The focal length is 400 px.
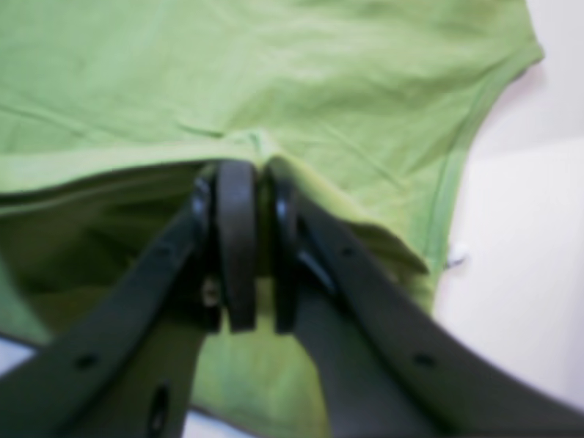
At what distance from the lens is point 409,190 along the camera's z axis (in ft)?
0.689

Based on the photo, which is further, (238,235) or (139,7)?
(139,7)

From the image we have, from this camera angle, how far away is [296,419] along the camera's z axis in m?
0.176

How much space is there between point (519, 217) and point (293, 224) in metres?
0.170

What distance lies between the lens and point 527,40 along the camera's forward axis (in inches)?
9.30

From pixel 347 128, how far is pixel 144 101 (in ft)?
0.338

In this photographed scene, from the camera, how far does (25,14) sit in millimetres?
191

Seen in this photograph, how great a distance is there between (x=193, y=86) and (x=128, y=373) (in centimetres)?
17.3

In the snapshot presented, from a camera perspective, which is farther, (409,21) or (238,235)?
(409,21)

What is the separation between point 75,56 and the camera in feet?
0.634

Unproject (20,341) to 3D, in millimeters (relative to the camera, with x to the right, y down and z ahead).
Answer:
(-110, 50, 153)

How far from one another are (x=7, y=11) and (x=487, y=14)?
0.255 m

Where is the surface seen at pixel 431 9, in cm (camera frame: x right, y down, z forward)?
(7.6, -11.5, 22.8)

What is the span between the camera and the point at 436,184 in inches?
8.38

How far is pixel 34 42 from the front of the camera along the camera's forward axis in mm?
191

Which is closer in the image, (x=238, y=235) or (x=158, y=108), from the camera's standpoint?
(x=238, y=235)

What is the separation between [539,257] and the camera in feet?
0.710

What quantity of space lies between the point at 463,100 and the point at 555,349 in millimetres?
135

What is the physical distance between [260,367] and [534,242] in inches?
6.05

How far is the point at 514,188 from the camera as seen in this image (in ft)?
0.723

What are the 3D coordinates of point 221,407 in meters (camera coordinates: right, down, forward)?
(-0.031, 0.083, 0.173)
